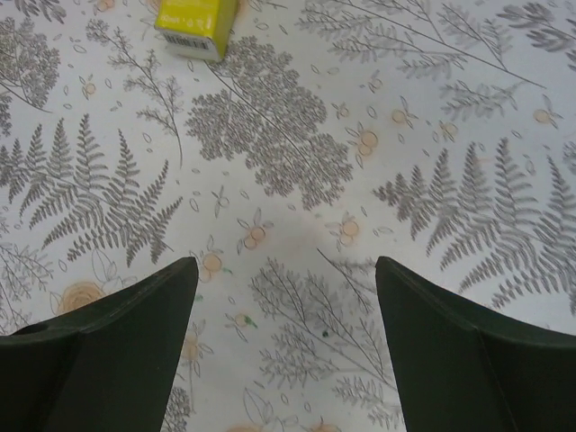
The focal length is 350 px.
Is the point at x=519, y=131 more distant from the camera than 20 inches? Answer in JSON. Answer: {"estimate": false}
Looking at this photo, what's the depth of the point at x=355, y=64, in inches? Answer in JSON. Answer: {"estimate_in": 9.3}
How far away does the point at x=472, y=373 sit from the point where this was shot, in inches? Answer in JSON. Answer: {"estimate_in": 2.8}
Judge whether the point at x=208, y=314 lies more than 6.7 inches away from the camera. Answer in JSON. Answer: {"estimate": true}
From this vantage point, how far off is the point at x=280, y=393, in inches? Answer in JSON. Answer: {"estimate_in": 9.0}
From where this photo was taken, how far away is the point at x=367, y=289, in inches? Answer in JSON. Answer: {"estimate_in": 8.9}
